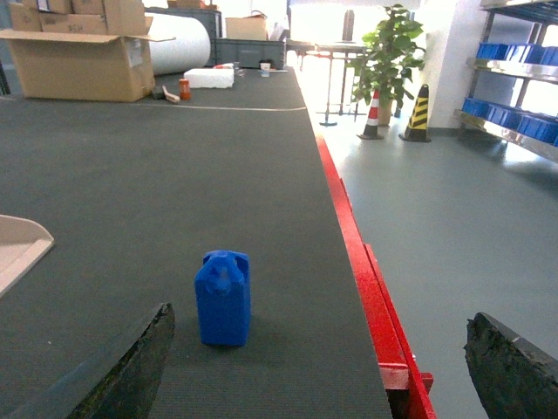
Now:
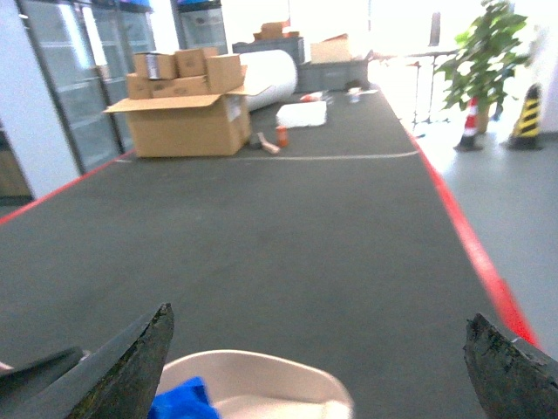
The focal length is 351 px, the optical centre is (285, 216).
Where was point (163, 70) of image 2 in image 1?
[55, 2]
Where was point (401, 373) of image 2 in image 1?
[242, 223]
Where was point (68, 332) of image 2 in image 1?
out of view
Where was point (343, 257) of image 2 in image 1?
[218, 165]
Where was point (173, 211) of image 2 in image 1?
[58, 134]
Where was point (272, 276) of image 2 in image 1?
[148, 175]
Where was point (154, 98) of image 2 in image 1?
[44, 31]
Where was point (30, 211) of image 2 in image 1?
out of view
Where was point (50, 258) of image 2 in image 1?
out of view
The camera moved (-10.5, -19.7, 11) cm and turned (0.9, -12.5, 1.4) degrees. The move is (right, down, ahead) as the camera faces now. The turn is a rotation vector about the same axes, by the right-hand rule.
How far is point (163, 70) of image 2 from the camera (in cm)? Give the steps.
Same point in image 1: (55, 2)
Lens distortion: small
Without the rotation = (55, 2) rotated by (-0.9, 12.5, -1.4) degrees = (149, 36)
Parallax in y = 36 - 70 = -34 px
Pixels from centre = 36 - 216 = -180 px
Depth = (focal length * move down - pixels from centre * move ahead) / parallax = (351 * (-19.7) - (-180) * 11) / (-34) = (-6914.7 - (-1980)) / (-34) = -4934.7 / (-34) = 145.1 cm
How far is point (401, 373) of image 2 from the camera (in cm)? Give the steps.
Same point in image 1: (242, 223)
Lens distortion: small
Without the rotation = (242, 223) rotated by (-0.9, 12.5, -1.4) degrees = (319, 229)
Parallax in y = 229 - 373 = -144 px
Pixels from centre = 229 - 216 = 13 px
Depth = (focal length * move down - pixels from centre * move ahead) / parallax = (351 * (-19.7) - 13 * 11) / (-144) = (-6914.7 - 143) / (-144) = -7057.7 / (-144) = 49.0 cm
